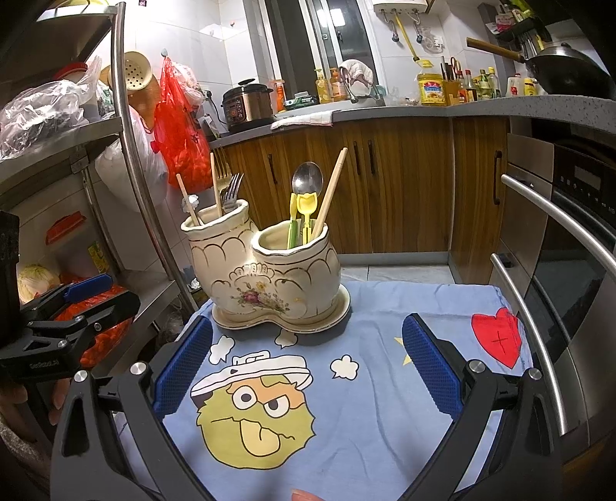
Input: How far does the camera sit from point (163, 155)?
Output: 71.0 cm
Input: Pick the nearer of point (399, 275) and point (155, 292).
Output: Point (155, 292)
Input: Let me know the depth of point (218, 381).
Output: 22.7 cm
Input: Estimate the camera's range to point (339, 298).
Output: 28.4 cm
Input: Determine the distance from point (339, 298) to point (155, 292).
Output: 47.4 cm
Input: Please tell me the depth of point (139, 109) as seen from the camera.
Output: 65.8 cm
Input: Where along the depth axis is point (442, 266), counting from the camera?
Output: 110.0 cm
